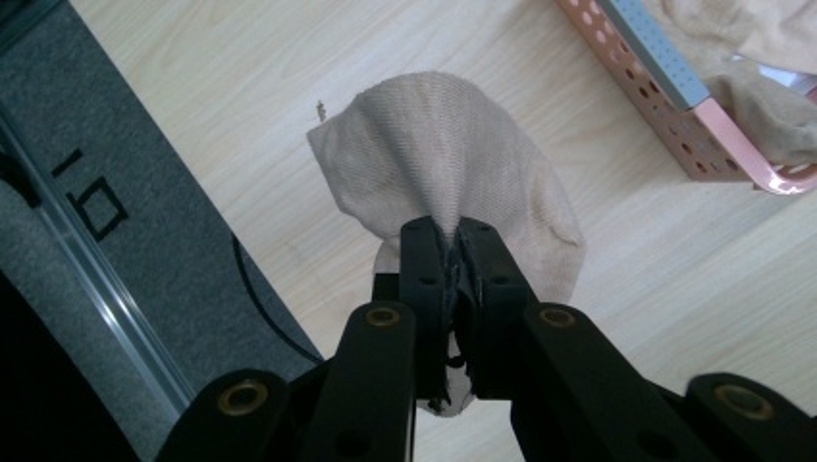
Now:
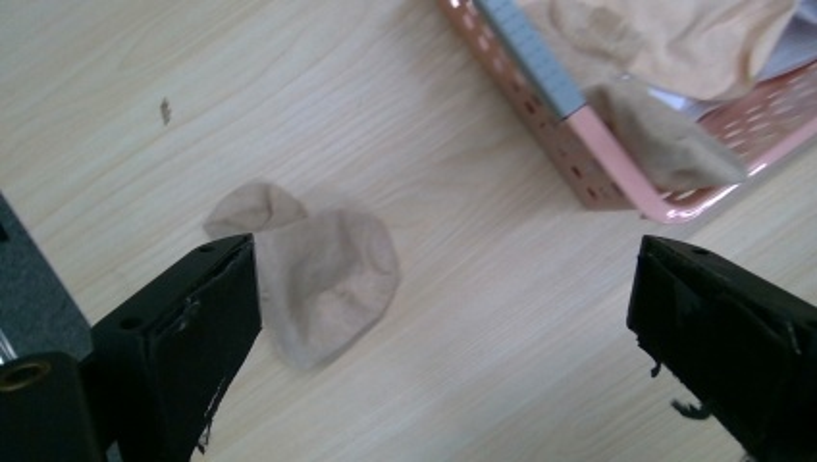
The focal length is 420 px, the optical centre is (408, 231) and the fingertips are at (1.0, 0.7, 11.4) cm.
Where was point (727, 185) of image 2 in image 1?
out of view
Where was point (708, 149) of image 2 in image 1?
out of view
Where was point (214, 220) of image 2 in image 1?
[365, 199]
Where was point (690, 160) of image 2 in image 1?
[812, 143]
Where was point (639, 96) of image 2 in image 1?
[754, 79]
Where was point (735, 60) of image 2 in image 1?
out of view
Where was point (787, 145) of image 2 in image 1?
out of view
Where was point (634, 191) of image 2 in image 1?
[751, 168]
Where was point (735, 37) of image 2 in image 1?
out of view
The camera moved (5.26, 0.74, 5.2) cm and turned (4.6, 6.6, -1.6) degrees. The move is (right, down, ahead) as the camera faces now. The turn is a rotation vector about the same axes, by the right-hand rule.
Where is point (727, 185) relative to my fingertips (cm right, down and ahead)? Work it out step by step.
Same point in image 1: out of view, so can't triangulate
Depth by eye ~ 15.9 cm
Right of the camera = (x - centre x) * depth / focal length = (727 - 408) * 15.9 / 420 = 12.1 cm
Down from the camera = (y - centre y) * depth / focal length = (185 - 231) * 15.9 / 420 = -1.7 cm
Offset = (right, down, depth) - fingertips = (12.1, -1.7, 15.9) - (1.0, 0.7, 11.4) = (11.1, -2.4, 4.5) cm
Would closing now pinch that exact spot? no
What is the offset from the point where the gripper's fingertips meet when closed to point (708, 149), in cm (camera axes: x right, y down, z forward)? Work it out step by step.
Same point in image 1: out of view, so can't triangulate
Depth by eye ~ 15.5 cm
Right of the camera = (x - centre x) * depth / focal length = (708 - 408) * 15.5 / 420 = 11.1 cm
Down from the camera = (y - centre y) * depth / focal length = (149 - 231) * 15.5 / 420 = -3.0 cm
Offset = (right, down, depth) - fingertips = (11.1, -3.0, 15.5) - (1.0, 0.7, 11.4) = (10.1, -3.7, 4.1) cm
Would closing now pinch that exact spot? no
